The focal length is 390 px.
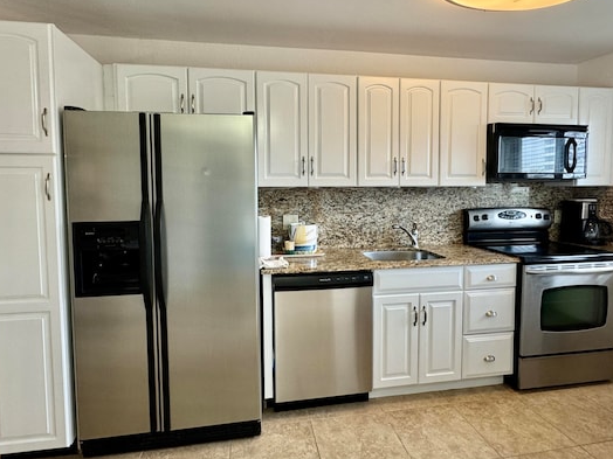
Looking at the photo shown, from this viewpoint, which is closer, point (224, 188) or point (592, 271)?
point (224, 188)

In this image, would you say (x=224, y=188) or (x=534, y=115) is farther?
(x=534, y=115)

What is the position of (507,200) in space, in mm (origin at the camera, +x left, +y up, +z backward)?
(-1746, 260, -3384)

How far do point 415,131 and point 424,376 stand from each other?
1.72 m

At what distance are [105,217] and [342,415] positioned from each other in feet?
5.97

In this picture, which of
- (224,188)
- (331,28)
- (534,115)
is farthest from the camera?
(534,115)

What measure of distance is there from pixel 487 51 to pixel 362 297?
221cm

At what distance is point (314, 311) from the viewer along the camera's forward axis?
8.03 feet

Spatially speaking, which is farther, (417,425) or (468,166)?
(468,166)

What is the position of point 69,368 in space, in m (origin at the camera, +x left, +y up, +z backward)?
(1.22, -0.72, -2.07)

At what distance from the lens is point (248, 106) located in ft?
8.61

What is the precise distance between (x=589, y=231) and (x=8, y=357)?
13.2ft

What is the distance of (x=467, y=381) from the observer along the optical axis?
2.81 meters

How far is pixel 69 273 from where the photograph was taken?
2012 millimetres

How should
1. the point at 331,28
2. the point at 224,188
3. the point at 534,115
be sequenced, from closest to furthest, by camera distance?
the point at 224,188 < the point at 331,28 < the point at 534,115

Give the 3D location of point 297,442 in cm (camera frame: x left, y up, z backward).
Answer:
(5, -119, -226)

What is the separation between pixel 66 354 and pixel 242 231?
1.08 m

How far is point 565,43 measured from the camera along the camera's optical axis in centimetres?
285

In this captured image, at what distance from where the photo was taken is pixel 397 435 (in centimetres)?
232

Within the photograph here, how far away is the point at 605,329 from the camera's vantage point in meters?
2.80

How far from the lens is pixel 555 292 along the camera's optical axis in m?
2.71

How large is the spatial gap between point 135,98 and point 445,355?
2.68 m

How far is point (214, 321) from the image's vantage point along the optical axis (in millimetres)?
2167
